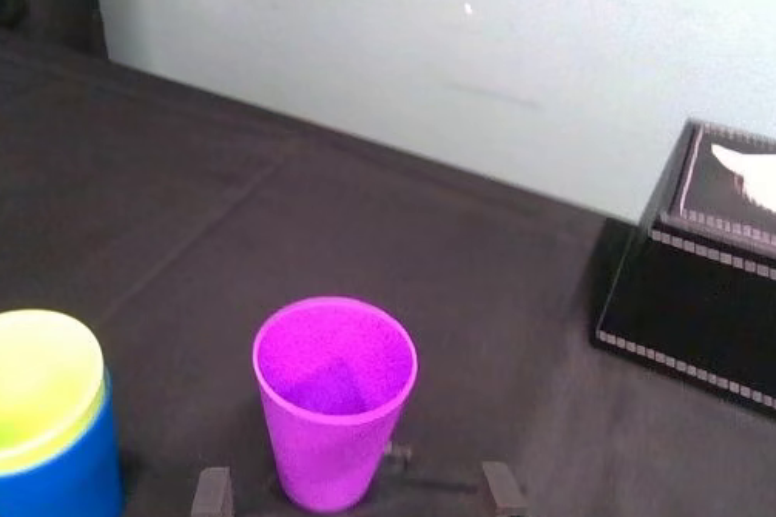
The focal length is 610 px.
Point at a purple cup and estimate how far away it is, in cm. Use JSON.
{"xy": [332, 358], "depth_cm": 27.6}
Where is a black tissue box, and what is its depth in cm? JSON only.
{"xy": [705, 297], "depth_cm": 30.4}
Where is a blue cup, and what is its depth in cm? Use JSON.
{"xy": [57, 505], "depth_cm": 21.9}
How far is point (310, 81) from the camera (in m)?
0.836
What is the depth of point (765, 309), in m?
0.292
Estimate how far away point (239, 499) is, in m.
0.279
